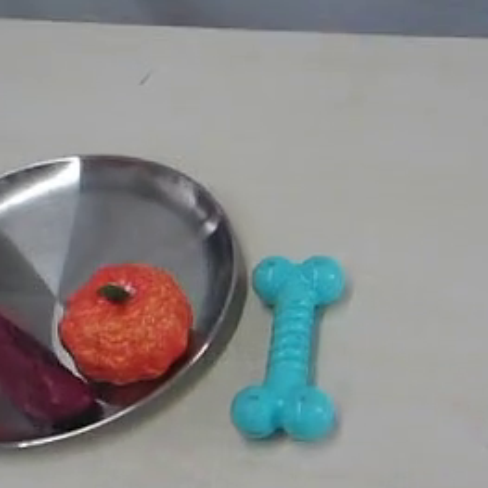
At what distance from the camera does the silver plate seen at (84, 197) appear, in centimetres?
about 68.6 centimetres
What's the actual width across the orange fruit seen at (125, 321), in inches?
about 3.2 inches
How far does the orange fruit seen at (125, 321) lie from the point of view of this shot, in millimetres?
about 542 millimetres
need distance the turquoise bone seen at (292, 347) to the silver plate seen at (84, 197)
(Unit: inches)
about 9.3 inches
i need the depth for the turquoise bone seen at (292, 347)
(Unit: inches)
about 21.5 inches
